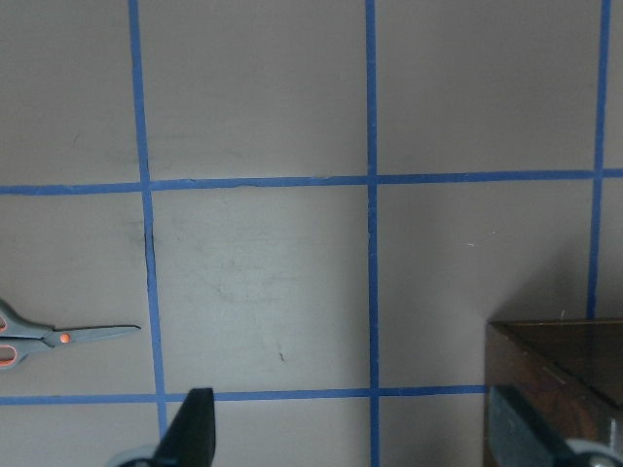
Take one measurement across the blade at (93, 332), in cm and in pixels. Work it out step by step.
Physical size ~ 10.3 cm
Endpoints: (43, 340), (138, 326)
Apparent size = sqrt((138 - 43)**2 + (340 - 326)**2) = 96 px
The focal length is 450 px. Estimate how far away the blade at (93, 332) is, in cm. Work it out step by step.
Depth = focal length * physical size / apparent size = 450 * 10.3 / 96 = 48.3 cm
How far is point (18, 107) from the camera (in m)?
0.440
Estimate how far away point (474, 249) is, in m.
0.468
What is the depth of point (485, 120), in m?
0.447
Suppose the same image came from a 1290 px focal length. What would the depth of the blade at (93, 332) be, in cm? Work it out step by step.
Depth = focal length * physical size / apparent size = 1290 * 10.3 / 96 = 138.4 cm
